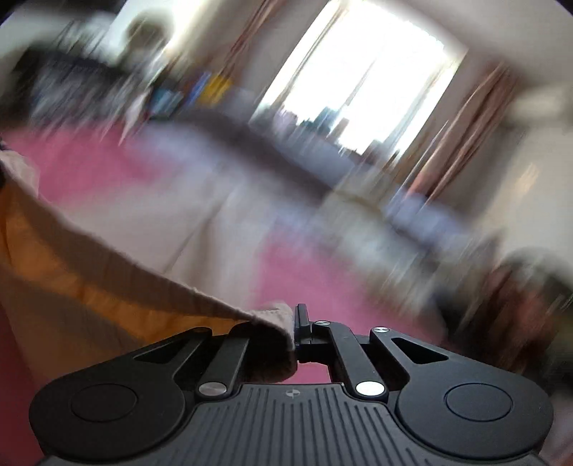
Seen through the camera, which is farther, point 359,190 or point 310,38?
point 310,38

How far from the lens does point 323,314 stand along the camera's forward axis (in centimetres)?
45.7

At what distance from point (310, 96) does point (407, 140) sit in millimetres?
1258

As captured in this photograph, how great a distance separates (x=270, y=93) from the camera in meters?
2.332

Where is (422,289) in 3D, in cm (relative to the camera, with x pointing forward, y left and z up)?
(72.0, -38.2, -12.5)

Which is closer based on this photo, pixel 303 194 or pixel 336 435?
pixel 336 435

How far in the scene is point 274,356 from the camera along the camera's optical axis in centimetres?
8.8

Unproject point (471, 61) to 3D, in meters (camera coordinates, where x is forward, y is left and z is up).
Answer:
(1.744, -1.787, 1.866)

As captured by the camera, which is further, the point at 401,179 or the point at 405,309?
the point at 401,179

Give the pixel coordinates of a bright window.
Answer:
(358, 72)

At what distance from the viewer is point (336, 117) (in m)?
2.802

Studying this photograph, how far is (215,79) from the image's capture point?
212.4 cm

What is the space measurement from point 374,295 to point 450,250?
1.361ft

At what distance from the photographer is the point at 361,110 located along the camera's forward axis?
8.861 feet

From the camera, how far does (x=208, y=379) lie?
0.206 ft

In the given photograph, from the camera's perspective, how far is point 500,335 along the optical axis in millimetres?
577

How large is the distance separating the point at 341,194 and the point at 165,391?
104.2 cm

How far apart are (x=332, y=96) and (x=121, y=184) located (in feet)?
9.504
